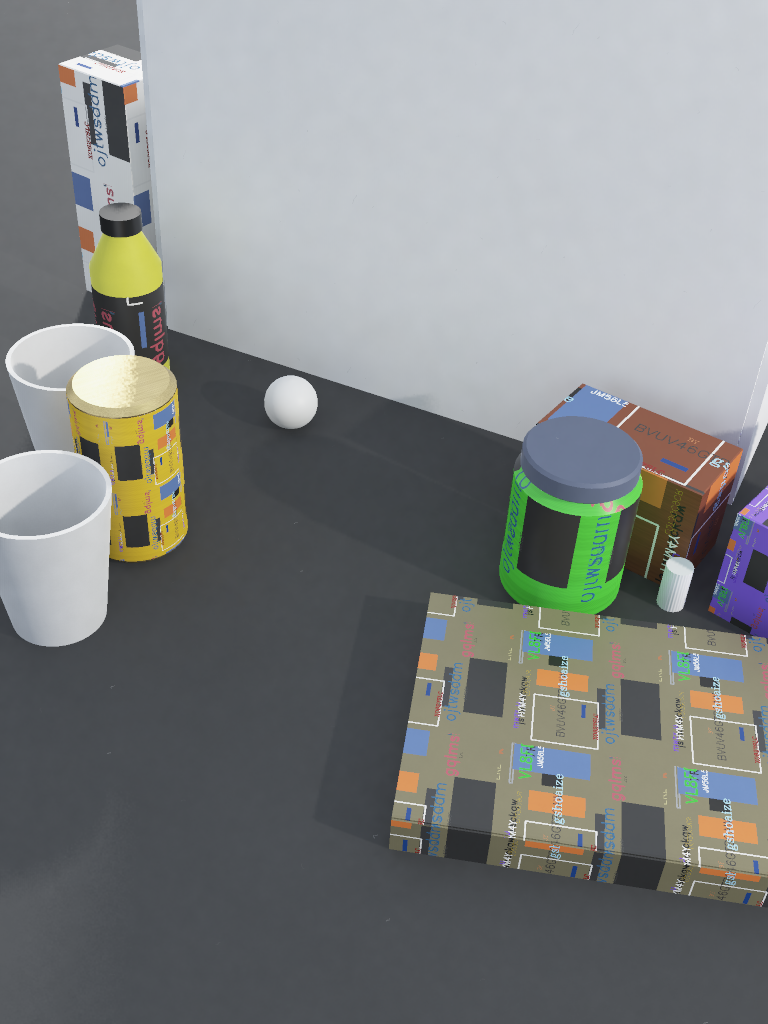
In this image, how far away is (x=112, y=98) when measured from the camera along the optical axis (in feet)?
2.959

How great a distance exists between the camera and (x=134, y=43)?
1538 mm

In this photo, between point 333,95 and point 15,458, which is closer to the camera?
point 15,458

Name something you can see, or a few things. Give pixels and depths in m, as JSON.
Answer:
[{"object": "can", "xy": [133, 450], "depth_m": 0.715}, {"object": "ball", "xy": [290, 402], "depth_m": 0.871}]

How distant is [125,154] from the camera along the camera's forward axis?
3.034 ft

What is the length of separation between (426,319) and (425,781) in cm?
38.2

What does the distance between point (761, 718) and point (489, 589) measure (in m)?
0.190

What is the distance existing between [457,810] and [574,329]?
366mm

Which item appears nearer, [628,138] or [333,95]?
[628,138]

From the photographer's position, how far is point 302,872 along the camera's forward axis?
604 millimetres

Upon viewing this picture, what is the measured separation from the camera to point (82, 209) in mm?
991

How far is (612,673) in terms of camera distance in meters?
0.685

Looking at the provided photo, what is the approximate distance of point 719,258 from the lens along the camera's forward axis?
0.750 metres

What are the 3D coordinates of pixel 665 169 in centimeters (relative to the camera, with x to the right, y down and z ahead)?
(17.3, -21.0, 73.3)

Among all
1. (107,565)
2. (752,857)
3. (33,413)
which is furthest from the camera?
(33,413)

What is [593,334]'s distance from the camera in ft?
2.694

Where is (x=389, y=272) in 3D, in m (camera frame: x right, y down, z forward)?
(0.004, -0.174, 0.869)

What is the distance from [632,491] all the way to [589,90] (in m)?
0.246
